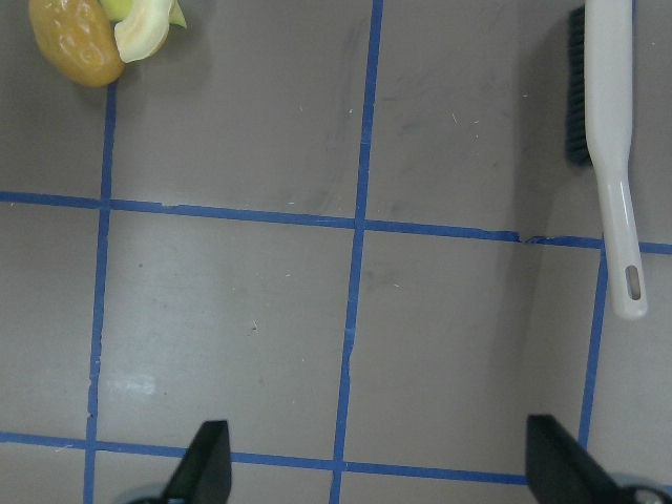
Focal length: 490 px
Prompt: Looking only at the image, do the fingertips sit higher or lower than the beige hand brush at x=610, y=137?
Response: The fingertips are lower in the image.

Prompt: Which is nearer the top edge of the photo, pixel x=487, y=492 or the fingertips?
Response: The fingertips are closer to the top edge than pixel x=487, y=492.

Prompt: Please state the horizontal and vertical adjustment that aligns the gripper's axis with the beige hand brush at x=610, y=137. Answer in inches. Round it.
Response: Move the gripper 9 inches to the right and 5 inches up.

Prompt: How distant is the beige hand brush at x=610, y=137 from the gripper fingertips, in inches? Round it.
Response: I estimate 14 inches.

